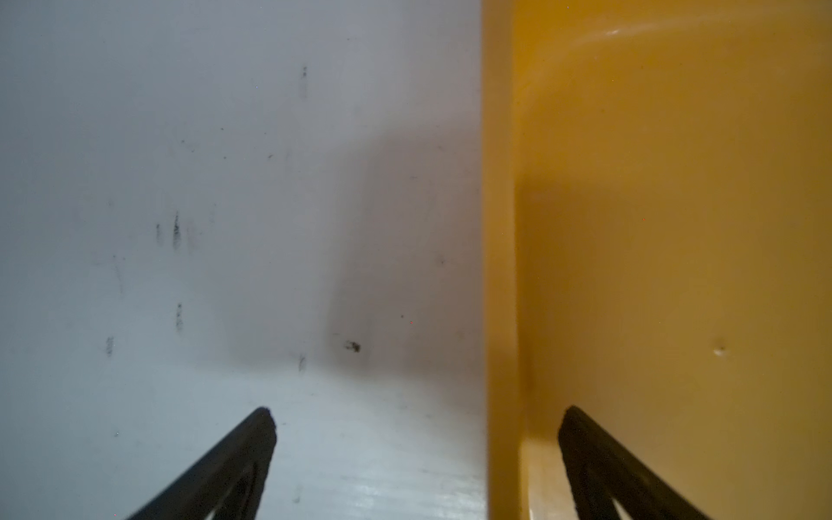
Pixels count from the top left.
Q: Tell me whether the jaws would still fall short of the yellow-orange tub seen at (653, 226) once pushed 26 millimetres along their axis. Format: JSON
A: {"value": true}
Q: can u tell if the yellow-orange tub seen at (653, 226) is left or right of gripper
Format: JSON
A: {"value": "right"}
